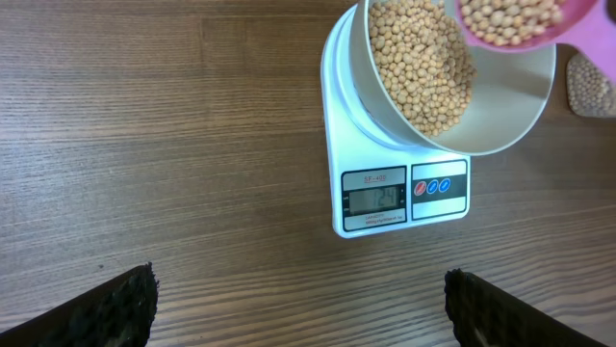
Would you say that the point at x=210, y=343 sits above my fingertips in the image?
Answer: no
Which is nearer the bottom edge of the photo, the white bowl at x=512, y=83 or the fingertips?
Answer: the fingertips
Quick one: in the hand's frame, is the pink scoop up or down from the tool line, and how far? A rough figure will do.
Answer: up by 7 cm
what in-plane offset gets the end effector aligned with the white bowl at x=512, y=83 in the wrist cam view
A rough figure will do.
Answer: right by 17 cm, up by 3 cm
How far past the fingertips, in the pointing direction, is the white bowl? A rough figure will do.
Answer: about 20 cm
